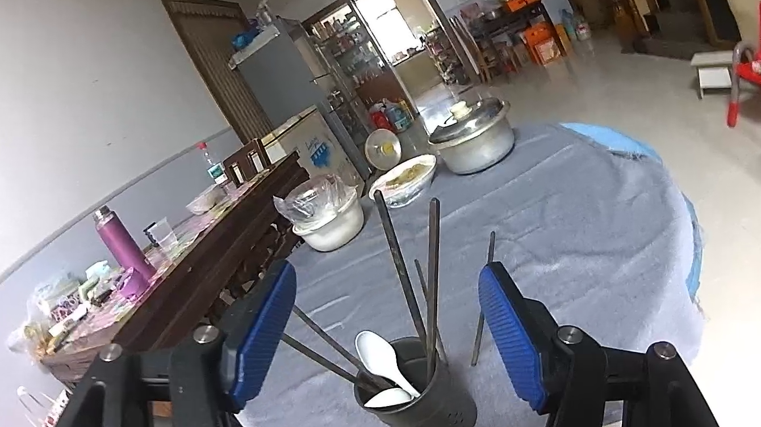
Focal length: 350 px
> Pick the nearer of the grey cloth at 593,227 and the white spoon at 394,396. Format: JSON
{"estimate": "white spoon"}
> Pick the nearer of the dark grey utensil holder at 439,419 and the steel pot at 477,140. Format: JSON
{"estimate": "dark grey utensil holder"}
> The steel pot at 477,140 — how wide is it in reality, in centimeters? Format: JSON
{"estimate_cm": 17.2}
